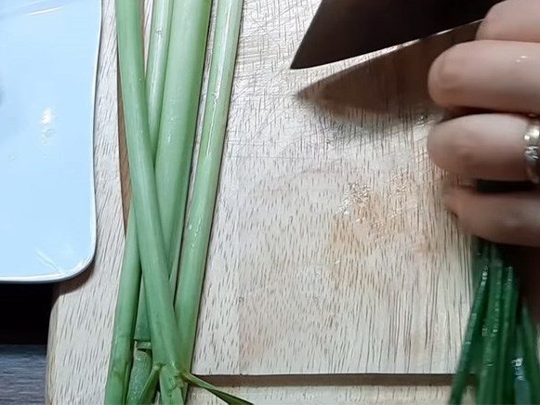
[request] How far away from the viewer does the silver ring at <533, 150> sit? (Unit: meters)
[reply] 0.357 m.
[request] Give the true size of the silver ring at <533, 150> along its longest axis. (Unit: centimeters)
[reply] 2.0 cm.
